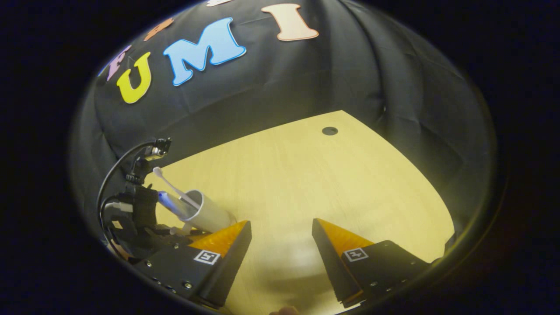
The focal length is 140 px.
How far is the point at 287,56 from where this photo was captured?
15.42 inches

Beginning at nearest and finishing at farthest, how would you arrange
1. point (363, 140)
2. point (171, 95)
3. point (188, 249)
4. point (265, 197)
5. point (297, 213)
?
point (188, 249) → point (297, 213) → point (265, 197) → point (363, 140) → point (171, 95)

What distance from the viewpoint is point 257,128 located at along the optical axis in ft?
1.92

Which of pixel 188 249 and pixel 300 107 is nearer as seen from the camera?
pixel 188 249

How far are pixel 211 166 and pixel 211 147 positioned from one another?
0.21 meters

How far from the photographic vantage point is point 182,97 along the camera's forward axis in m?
0.44

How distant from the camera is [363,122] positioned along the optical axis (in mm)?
558

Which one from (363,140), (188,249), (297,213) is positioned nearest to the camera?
(188,249)

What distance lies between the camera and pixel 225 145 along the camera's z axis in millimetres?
547

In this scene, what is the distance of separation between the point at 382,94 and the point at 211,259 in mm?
756

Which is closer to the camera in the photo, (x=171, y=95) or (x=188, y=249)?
(x=188, y=249)

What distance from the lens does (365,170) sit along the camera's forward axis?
28.4 centimetres

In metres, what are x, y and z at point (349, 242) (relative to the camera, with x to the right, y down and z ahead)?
(0.057, 0.076, 0.089)

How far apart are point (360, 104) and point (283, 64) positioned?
0.38 m

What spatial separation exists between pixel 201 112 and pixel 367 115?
74.2cm

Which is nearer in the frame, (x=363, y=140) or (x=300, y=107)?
(x=363, y=140)

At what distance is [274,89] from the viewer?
48.5 cm

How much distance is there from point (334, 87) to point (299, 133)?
0.29 m

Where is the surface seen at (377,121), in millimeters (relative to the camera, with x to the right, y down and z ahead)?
(459, -216, 532)

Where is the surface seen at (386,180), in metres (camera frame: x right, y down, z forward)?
(0.232, 0.048, 0.246)

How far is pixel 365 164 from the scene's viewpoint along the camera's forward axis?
297mm

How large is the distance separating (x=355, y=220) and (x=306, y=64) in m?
0.59

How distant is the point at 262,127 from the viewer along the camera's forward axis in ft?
1.92
